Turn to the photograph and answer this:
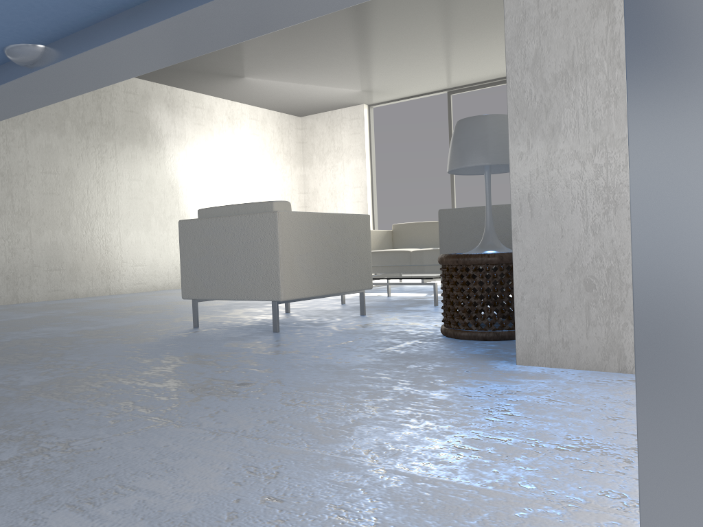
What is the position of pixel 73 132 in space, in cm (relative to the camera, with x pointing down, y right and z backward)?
(-139, -295, -646)

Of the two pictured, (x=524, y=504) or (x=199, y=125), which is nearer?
(x=524, y=504)

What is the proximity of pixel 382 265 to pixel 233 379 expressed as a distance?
161 inches

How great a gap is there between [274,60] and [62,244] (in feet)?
9.78

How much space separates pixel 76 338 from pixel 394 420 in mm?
2252

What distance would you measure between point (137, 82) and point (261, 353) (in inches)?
227

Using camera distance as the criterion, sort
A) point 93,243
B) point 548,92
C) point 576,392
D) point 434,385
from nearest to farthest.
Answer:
point 576,392, point 434,385, point 548,92, point 93,243

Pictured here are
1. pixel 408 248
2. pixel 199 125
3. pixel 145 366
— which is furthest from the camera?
pixel 199 125

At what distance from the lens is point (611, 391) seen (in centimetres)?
156

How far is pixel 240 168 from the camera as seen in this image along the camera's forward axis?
8433 mm

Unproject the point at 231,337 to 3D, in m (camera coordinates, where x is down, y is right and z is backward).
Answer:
(0.35, -0.57, -2.88)

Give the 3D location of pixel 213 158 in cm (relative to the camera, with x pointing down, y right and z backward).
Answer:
(-139, -182, -803)

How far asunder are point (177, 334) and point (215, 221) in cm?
61

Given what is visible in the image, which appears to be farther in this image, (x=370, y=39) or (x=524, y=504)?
(x=370, y=39)

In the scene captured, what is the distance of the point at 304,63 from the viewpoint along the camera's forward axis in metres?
6.81

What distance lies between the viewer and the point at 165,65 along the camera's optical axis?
1.04 m

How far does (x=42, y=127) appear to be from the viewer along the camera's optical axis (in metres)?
6.19

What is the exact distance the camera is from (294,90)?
7910mm

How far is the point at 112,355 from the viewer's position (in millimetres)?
2470

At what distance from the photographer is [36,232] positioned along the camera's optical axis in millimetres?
6121

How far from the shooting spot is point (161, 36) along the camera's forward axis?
0.90 meters

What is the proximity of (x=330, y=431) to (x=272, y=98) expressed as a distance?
753 cm

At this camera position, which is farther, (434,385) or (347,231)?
(347,231)
